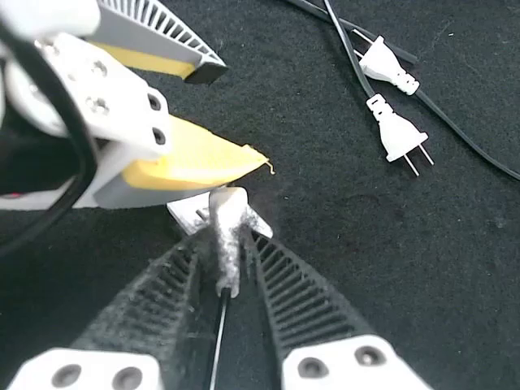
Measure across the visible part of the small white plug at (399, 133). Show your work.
Actual span ≈ 2.0 cm
Edges: (386, 149), (409, 122)
Span in the image = √((409 − 386)² + (149 − 122)²) = 35 px
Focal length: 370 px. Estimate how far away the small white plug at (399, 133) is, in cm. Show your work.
Distance = focal length × actual span / span in the image = 370 × 2.0 / 35 = 21.1 cm
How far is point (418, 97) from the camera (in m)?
0.228
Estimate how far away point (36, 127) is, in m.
0.073
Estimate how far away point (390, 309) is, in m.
0.198
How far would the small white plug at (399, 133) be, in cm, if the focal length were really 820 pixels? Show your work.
Distance = focal length × actual span / span in the image = 820 × 2.0 / 35 = 46.9 cm
